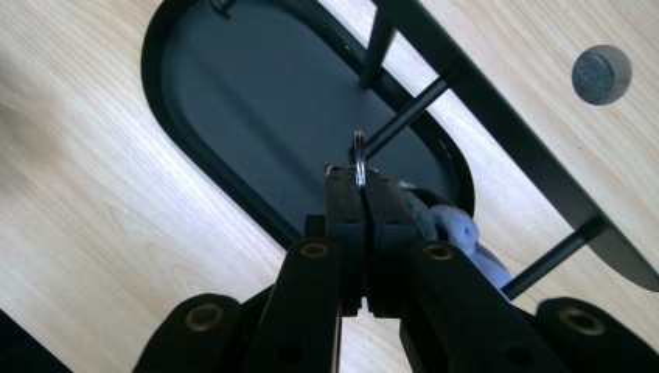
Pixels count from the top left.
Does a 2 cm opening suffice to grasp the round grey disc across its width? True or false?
false
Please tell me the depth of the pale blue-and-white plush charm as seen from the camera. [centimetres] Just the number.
13.9
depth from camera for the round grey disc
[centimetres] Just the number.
28.5
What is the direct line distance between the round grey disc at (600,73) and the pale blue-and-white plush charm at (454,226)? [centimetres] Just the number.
25.7
